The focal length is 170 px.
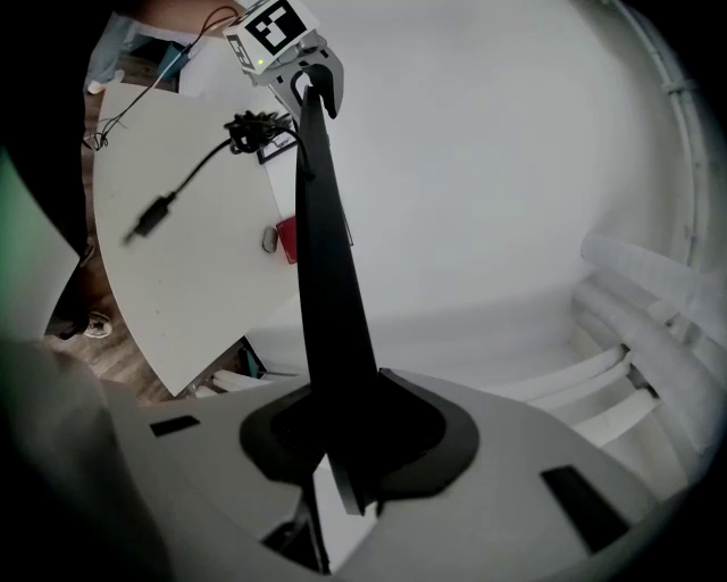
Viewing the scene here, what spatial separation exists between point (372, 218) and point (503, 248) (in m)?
0.483

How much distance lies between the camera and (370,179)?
0.525 meters

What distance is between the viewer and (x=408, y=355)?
0.764m

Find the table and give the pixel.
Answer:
(192, 284)

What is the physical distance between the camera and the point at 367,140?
47.3 centimetres

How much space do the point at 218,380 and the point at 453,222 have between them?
1.352m

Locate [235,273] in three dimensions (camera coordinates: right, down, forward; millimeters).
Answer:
(-377, -39, 432)

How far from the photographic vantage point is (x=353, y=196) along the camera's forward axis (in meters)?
0.560

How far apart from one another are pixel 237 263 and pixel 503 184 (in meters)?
0.879

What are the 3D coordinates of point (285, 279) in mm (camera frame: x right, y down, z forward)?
(-309, -30, 636)

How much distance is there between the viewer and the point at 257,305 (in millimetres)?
491

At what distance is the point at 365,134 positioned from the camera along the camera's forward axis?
466 millimetres

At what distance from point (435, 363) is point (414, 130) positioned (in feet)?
3.110

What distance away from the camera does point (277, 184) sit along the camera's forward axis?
597mm

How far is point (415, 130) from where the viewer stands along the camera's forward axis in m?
0.427

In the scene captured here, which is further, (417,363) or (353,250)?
(417,363)

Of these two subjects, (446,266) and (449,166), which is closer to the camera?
(449,166)

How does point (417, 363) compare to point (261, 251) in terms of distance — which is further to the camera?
point (417, 363)
